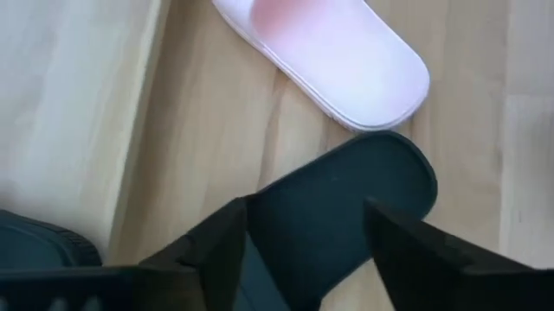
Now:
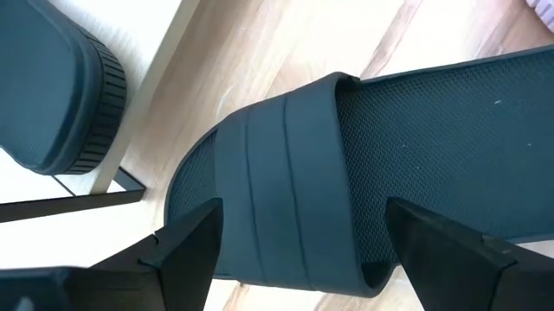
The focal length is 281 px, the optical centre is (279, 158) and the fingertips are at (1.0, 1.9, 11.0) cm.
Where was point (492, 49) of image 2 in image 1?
[324, 145]
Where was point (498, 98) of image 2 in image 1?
[333, 177]
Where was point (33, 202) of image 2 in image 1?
out of view
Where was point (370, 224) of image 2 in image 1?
[295, 279]
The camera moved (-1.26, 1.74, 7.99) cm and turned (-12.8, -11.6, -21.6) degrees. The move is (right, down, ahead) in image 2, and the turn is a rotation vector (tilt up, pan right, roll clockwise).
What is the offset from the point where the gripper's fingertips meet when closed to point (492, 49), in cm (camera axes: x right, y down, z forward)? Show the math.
Match in image 1: (324, 145)
Lens distortion: small
Corrected for the turn = (324, 145) rotated by (12.8, 11.6, 21.6) degrees = (401, 110)
Shift in x = 401 − 492 = -91 px
Pixels from centre = 401 − 279 = 122 px
Depth = (focal length × move right − pixels from centre × move ahead) ÷ shift = (281 × (-1.26) − 122 × 7.99) ÷ (-91) = (-354.06 − 974.78) ÷ (-91) = -1328.84 ÷ (-91) = 14.6 cm
Right of the camera = (x − centre x) × depth ÷ focal length = (492 − 279) × 14.6 ÷ 281 = 11.1 cm
Down from the camera = (y − centre y) × depth ÷ focal length = (49 − 158) × 14.6 ÷ 281 = -5.7 cm
Offset = (right, down, depth) − fingertips = (11.1, -5.7, 14.6) − (1.0, 1.9, 11.0) = (10.1, -7.6, 3.6) cm
Between the fingers? no
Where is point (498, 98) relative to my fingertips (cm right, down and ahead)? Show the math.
Match in image 1: (333, 177)
Lens distortion: small
Corrected for the turn = (333, 177) rotated by (12.8, 11.6, 21.6) degrees = (395, 145)
Shift in x = 395 − 498 = -103 px
Pixels from centre = 395 − 279 = 116 px
Depth = (focal length × move right − pixels from centre × move ahead) ÷ shift = (281 × (-1.26) − 116 × 7.99) ÷ (-103) = (-354.06 − 926.84) ÷ (-103) = -1280.9 ÷ (-103) = 12.4 cm
Right of the camera = (x − centre x) × depth ÷ focal length = (498 − 279) × 12.4 ÷ 281 = 9.7 cm
Down from the camera = (y − centre y) × depth ÷ focal length = (98 − 158) × 12.4 ÷ 281 = -2.6 cm
Offset = (right, down, depth) − fingertips = (9.7, -2.6, 12.4) − (1.0, 1.9, 11.0) = (8.7, -4.5, 1.4) cm
Between the fingers? no
